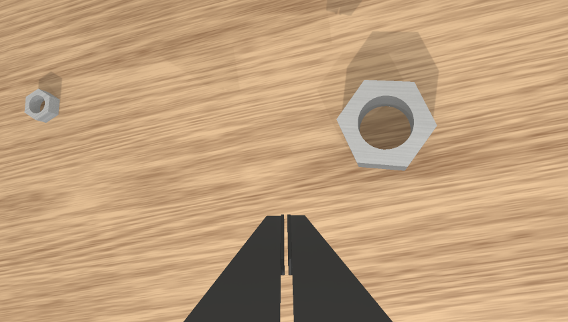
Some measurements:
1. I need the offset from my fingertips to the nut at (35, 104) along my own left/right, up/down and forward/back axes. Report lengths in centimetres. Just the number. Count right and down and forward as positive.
-14.7, -1.7, +11.9
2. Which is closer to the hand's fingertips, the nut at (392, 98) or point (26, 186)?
nut at (392, 98)
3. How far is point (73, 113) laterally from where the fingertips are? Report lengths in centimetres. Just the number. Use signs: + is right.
-12.4
